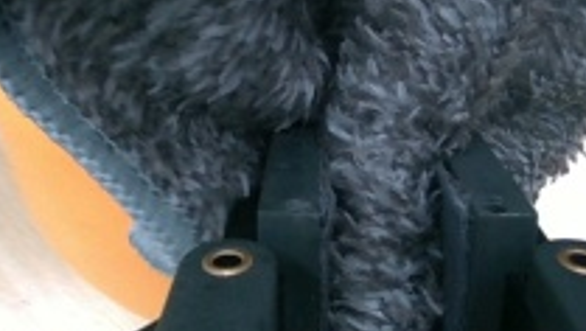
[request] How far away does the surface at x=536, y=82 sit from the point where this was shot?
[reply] 9 centimeters
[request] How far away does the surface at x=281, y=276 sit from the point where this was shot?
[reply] 8 centimeters
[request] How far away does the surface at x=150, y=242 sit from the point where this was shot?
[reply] 9 centimeters
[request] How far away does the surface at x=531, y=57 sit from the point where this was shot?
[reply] 9 centimeters
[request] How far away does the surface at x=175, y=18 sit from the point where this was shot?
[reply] 8 centimeters
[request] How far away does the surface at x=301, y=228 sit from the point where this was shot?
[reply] 7 centimeters
